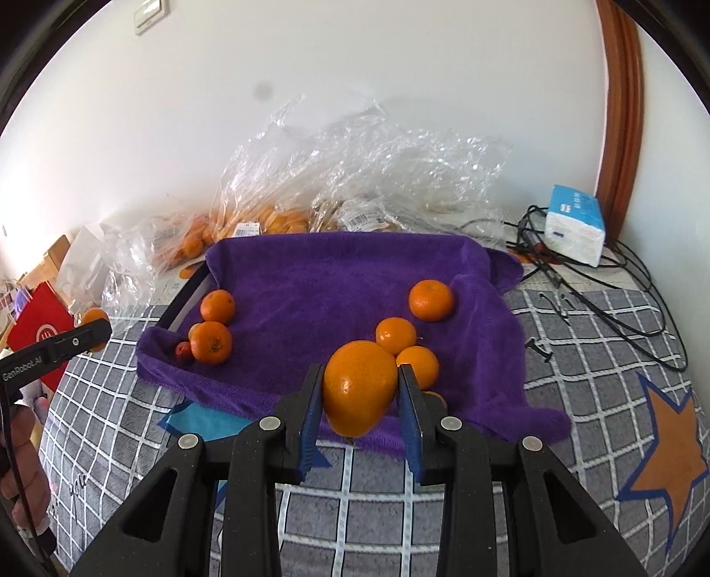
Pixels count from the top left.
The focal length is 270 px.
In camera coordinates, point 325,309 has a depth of 27.1 cm.
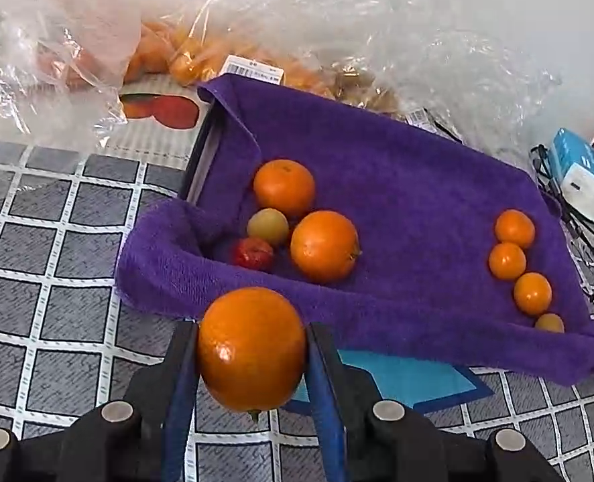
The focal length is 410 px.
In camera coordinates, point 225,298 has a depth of 11.2 cm.
